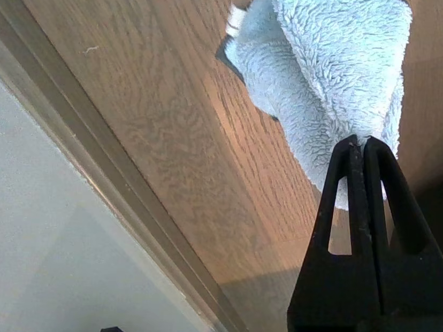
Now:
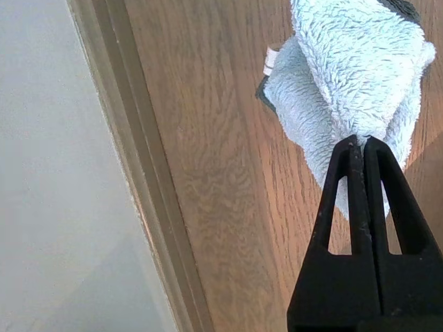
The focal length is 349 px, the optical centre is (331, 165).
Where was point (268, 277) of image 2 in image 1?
[246, 212]
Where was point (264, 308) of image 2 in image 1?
[249, 240]
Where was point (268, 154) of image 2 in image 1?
[215, 87]
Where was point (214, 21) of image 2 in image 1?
out of view
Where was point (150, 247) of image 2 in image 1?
[111, 209]
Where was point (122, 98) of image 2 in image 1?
[11, 49]
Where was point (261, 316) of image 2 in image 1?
[248, 247]
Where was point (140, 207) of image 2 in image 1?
[84, 172]
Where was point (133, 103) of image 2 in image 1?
[29, 54]
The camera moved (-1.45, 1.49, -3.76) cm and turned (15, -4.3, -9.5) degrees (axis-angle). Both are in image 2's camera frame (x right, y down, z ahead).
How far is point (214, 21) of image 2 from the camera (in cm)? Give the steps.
Same point in image 1: out of view, so can't triangulate
Depth by eye: about 41.1 cm
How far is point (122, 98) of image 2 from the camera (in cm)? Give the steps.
Same point in image 1: (11, 49)
Lens distortion: small
Without the rotation = (11, 49) rotated by (-15, 4.3, 9.5) degrees = (87, 105)
Disparity in x = 87 - 122 = -35 px
Pixels from centre = 87 - 331 = -244 px
Depth = (focal length * move right - pixels from centre * move ahead) / disparity = (349 * (-1.45) - (-244) * (-3.76)) / (-35) = (-506.05 - 917.44) / (-35) = -1423.49 / (-35) = 40.7 cm
